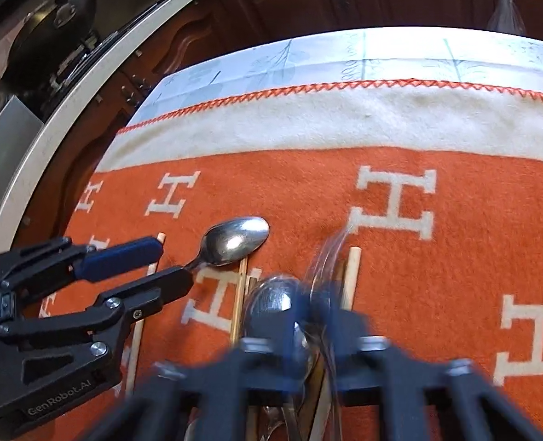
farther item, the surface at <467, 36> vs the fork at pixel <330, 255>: The surface at <467, 36>
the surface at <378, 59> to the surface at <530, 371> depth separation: 0.142 meters
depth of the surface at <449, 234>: 0.122 meters
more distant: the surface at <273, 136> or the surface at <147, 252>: The surface at <273, 136>
